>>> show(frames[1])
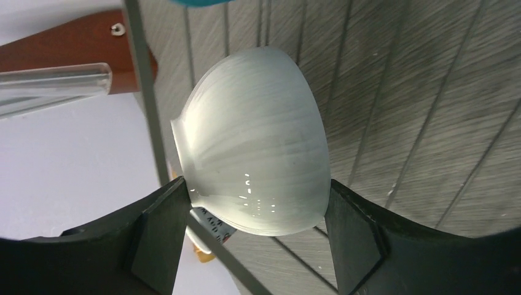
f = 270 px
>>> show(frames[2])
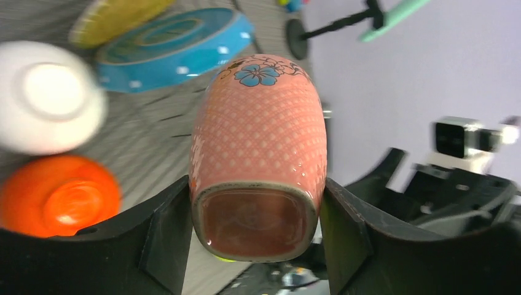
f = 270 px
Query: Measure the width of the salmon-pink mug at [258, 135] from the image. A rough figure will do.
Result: The breadth of the salmon-pink mug at [258, 135] is about 61 mm.
